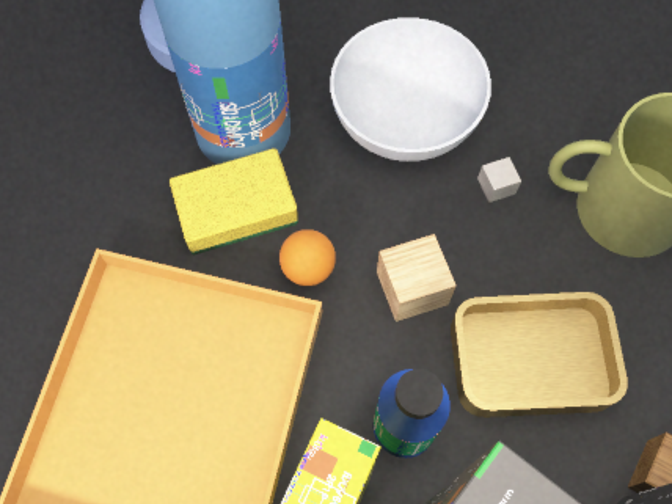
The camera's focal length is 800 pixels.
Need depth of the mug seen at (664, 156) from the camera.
688 mm

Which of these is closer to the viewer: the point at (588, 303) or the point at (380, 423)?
The point at (380, 423)

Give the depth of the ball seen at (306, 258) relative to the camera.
635 mm

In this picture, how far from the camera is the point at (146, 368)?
642 mm

